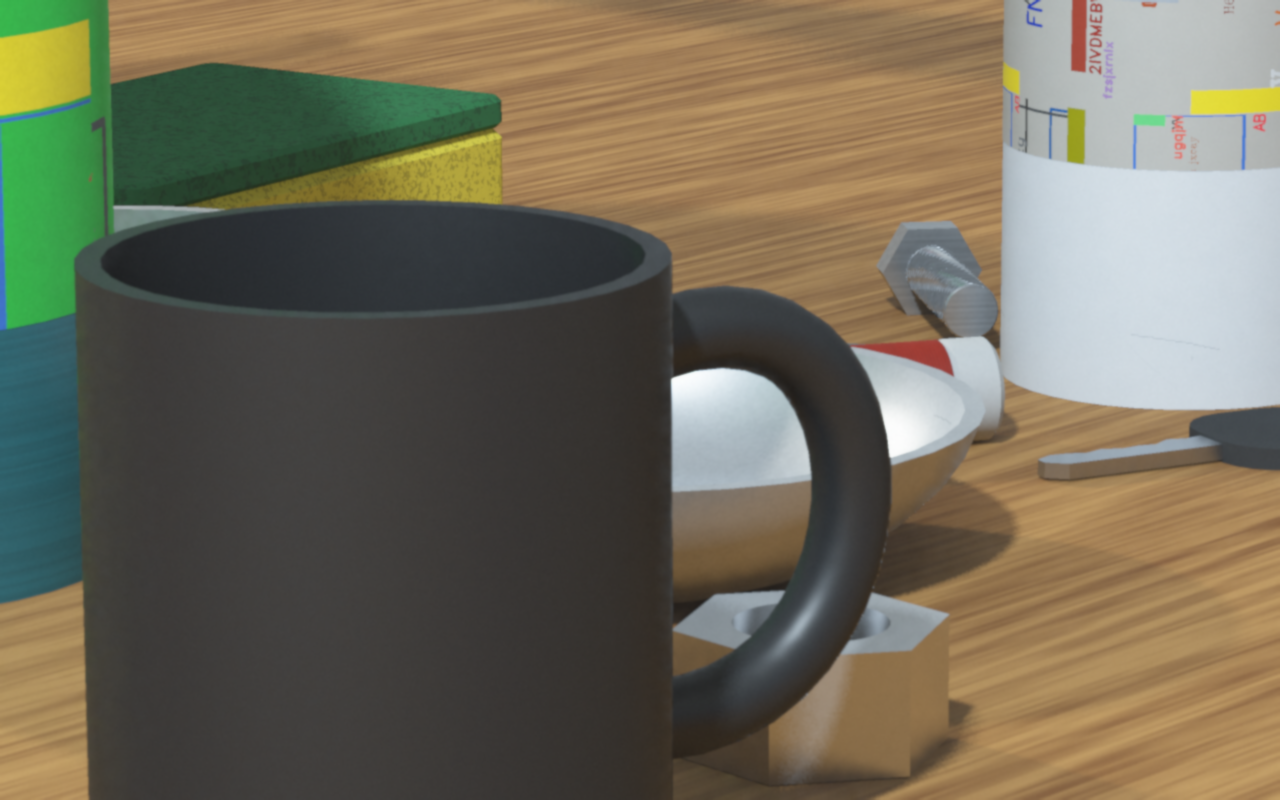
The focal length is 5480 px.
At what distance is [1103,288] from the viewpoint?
903 millimetres

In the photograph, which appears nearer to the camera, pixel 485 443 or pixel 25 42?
pixel 485 443

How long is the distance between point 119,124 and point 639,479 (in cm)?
40.5

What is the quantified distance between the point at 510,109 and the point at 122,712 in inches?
22.77

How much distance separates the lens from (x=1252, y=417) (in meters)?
0.88

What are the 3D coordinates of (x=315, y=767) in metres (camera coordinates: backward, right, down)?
(-0.604, -0.036, 0.041)

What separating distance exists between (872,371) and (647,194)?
0.863 ft

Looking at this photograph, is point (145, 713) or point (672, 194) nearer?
point (145, 713)

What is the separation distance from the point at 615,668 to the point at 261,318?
59 mm

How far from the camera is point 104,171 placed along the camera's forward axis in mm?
796

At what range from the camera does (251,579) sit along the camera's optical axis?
601mm

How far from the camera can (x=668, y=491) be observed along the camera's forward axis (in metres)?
0.63

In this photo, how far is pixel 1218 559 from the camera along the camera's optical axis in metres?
0.81

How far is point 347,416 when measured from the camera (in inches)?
23.41

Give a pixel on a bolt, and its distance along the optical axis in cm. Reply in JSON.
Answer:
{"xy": [938, 277], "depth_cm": 95.3}

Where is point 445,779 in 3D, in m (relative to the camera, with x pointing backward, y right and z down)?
(-0.605, -0.021, 0.042)

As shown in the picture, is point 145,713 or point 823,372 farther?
point 823,372

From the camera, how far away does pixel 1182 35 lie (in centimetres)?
89.0
